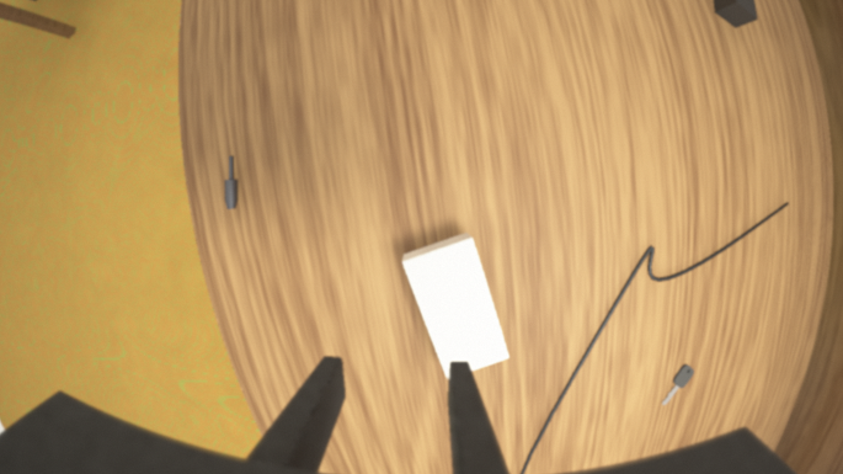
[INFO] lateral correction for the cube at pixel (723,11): Right
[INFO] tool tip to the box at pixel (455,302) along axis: 119 millimetres
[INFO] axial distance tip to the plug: 129 millimetres
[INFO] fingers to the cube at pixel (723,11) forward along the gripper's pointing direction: 145 millimetres
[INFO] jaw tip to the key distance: 333 millimetres
